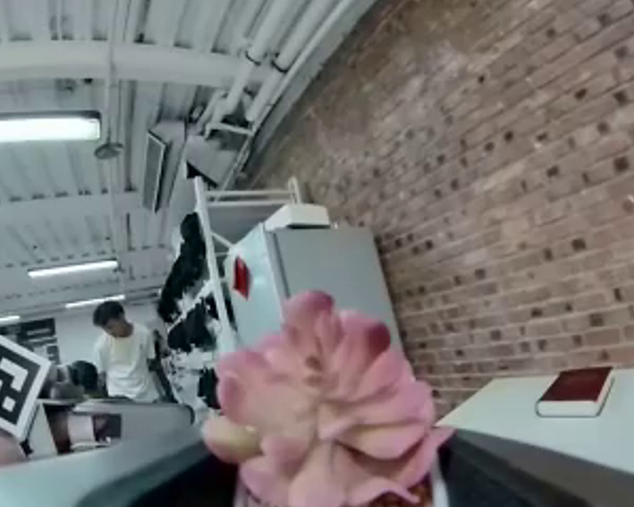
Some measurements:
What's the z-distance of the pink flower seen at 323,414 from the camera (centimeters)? about 7.4 cm
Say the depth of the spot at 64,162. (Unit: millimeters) about 2483 mm
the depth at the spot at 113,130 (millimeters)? about 2149 mm
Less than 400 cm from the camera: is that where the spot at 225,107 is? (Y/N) Y
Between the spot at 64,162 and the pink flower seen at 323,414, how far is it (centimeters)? about 343.7 cm
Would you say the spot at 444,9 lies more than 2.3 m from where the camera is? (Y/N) N
